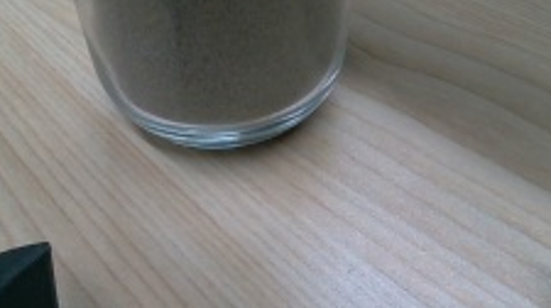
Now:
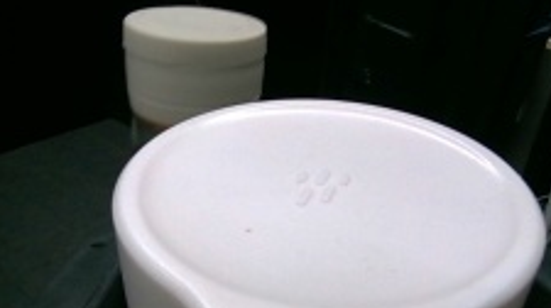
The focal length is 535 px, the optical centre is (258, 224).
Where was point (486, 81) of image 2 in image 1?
out of view
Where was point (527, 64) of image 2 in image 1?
out of view
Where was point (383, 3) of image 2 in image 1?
out of view
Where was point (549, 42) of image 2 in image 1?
out of view
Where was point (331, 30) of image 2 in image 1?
out of view
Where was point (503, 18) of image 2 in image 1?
out of view
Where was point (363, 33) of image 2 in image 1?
out of view
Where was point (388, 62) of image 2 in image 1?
out of view
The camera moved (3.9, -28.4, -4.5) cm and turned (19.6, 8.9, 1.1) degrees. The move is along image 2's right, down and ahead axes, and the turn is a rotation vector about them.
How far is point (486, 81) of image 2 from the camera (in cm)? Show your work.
In image 1: out of view, so can't triangulate
Depth by eye: about 177.6 cm
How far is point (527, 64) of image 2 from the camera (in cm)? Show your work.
In image 1: out of view, so can't triangulate
Depth by eye: about 173.2 cm
